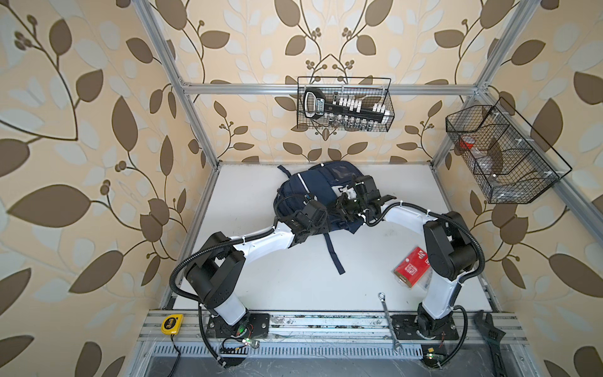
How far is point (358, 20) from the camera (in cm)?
77.0
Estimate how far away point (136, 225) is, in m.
0.734
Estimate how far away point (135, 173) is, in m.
0.731
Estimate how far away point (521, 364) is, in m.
0.688
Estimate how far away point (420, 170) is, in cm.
120.8
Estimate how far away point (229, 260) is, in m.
0.450
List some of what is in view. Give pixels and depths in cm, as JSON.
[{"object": "aluminium base rail", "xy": [292, 335], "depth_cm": 74.0}, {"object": "black adjustable wrench", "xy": [492, 336], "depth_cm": 72.5}, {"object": "socket set black rail", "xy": [314, 106], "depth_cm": 88.1}, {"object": "yellow tape measure", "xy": [171, 325], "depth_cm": 73.9}, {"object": "silver combination wrench", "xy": [398, 348], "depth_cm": 71.0}]
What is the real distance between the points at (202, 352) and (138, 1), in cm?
110.7
